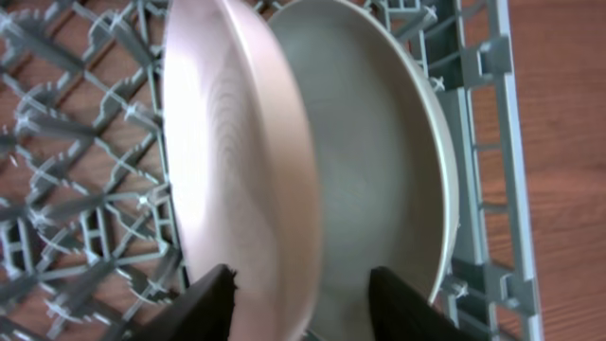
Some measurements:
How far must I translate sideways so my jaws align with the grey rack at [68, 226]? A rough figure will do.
0.18 m left.

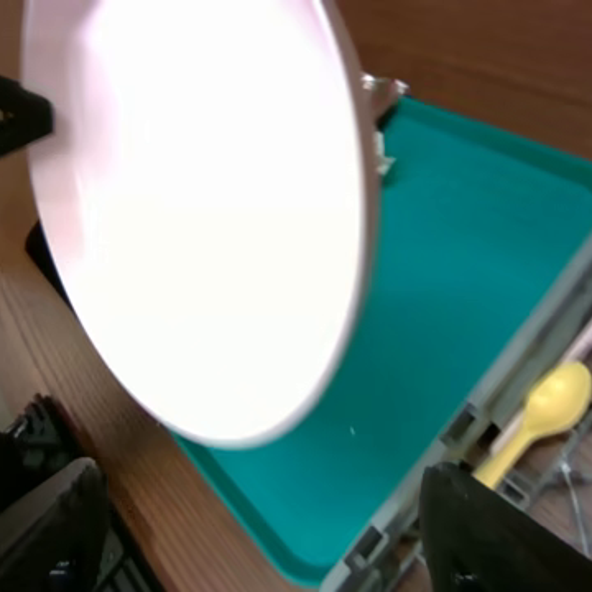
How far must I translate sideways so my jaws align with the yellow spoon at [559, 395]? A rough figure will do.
0.19 m right.

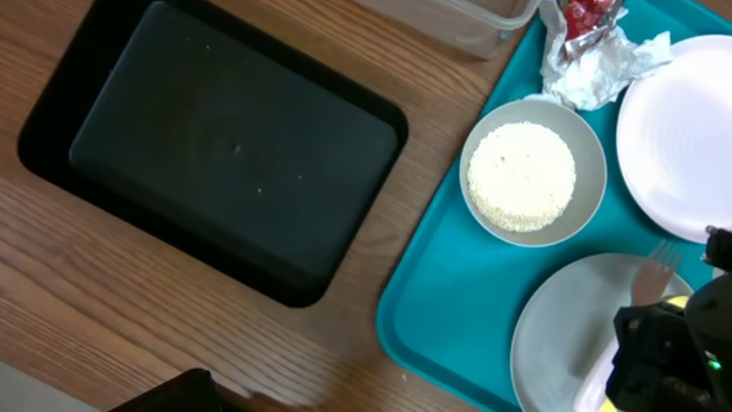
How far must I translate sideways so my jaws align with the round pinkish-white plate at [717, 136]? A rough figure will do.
0.26 m right.

